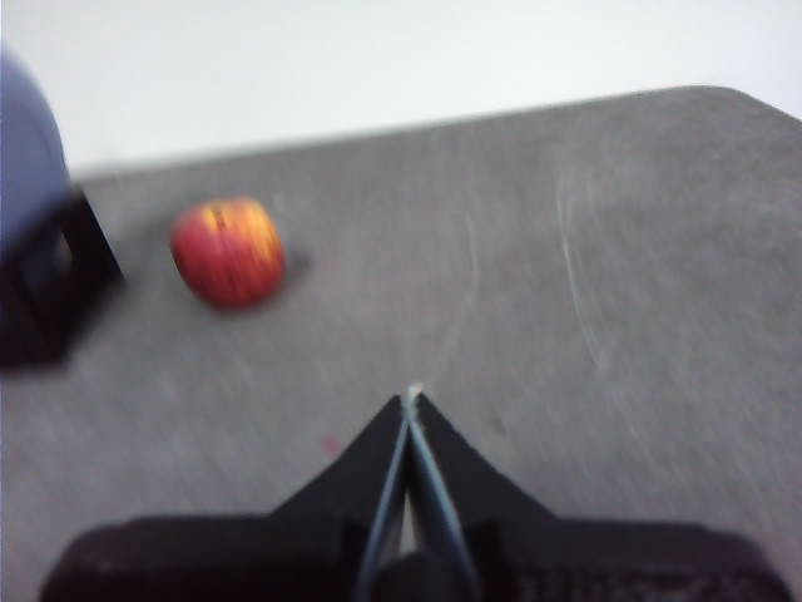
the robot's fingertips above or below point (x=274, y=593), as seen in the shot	above
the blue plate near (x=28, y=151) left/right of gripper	left
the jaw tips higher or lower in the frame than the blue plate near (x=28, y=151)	lower
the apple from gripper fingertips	0.289 meters
